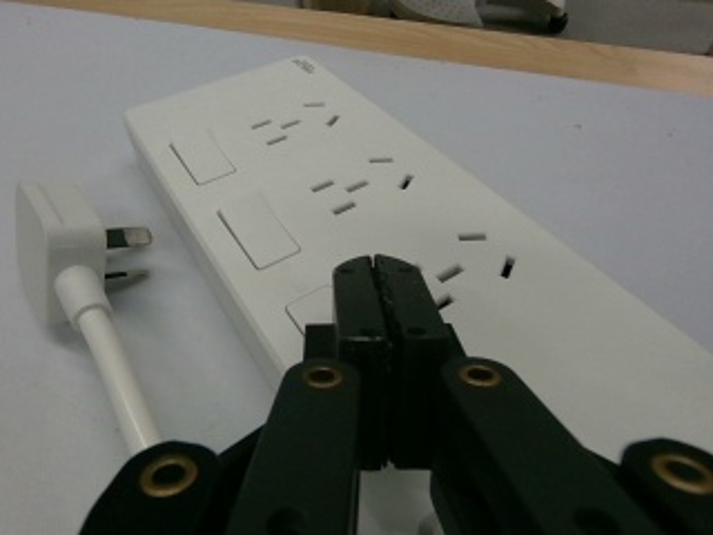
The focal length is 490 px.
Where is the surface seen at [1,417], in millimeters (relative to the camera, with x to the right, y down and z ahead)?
(-98, 41, 127)

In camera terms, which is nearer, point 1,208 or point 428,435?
point 428,435

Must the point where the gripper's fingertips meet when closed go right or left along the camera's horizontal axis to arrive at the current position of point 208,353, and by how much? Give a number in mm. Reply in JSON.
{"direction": "left", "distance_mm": 47}

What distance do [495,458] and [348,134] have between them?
0.453ft

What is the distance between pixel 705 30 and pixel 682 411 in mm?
2207

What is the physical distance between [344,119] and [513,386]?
13.7cm

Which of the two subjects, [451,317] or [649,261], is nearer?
[451,317]

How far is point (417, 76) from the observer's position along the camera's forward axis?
252 mm

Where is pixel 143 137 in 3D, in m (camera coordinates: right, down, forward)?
(-0.079, -0.048, 0.174)

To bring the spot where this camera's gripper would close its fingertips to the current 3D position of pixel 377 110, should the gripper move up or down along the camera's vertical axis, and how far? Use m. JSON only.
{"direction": "up", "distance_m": 0.066}

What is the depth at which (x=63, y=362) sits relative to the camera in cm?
13.9

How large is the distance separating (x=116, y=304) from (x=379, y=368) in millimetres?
113

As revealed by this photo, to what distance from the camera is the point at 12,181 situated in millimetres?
196

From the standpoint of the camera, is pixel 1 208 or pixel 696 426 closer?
pixel 696 426

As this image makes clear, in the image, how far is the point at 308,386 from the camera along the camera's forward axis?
0.067 meters

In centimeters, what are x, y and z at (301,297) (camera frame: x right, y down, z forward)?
(-1.4, 0.8, 12.5)

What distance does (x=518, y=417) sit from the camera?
6.2 cm

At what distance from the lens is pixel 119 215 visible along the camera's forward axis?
18.2cm

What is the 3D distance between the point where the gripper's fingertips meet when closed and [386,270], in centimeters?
1.8

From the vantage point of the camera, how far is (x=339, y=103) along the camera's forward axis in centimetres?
18.9

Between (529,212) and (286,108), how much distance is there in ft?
0.329

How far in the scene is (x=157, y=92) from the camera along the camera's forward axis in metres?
0.244

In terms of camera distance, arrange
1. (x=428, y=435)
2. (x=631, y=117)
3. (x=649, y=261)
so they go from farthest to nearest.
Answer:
(x=631, y=117) > (x=649, y=261) > (x=428, y=435)

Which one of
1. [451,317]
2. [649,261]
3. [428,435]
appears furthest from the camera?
[649,261]

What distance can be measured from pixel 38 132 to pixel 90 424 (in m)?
0.162

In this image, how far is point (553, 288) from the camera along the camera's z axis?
0.128 metres

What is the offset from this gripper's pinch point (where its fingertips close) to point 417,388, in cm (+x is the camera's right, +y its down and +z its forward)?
(0.7, 1.2, -3.8)
